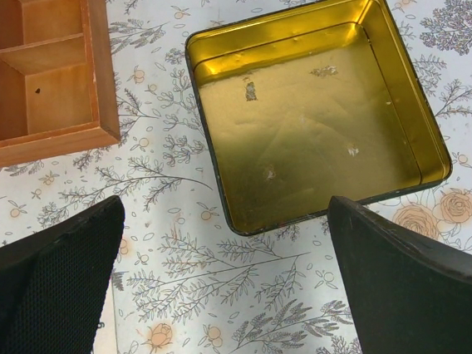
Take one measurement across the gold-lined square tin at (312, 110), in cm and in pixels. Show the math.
Real size ≈ 17.9 cm
Opposite edges: (206, 138), (418, 83)
Apparent size = √((418 − 206)² + (138 − 83)²) = 219 px
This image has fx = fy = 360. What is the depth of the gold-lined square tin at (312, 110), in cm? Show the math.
Depth = focal length × real size / apparent size = 360 × 17.9 / 219 = 29.4 cm
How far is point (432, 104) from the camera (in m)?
0.33
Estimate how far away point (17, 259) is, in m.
0.08
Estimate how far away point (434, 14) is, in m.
0.34
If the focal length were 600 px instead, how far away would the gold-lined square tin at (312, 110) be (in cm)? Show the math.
Depth = focal length × real size / apparent size = 600 × 17.9 / 219 = 49.0 cm
